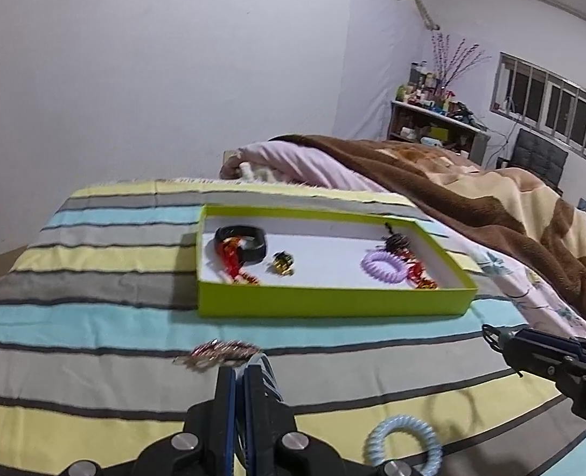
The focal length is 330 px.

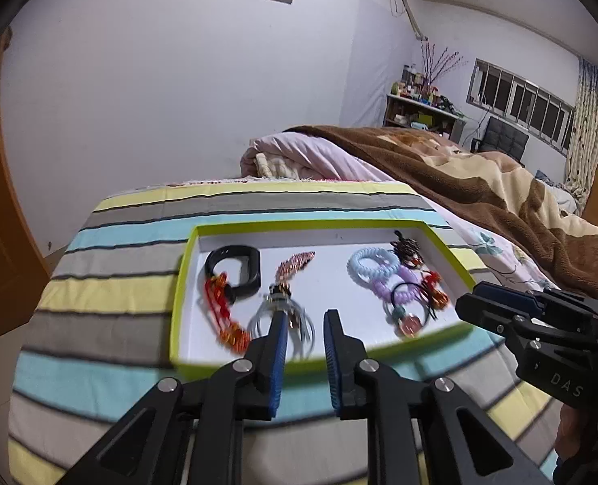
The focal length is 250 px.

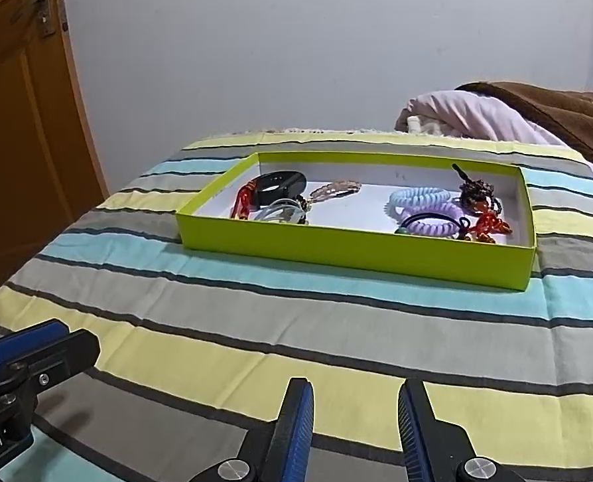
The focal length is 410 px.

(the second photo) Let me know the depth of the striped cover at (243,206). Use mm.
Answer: 334
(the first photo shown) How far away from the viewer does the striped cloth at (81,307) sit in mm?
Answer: 226
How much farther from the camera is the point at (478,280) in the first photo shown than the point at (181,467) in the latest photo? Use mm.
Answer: 216
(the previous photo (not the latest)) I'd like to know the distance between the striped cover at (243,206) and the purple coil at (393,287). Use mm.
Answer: 219
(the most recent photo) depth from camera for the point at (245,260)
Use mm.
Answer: 316
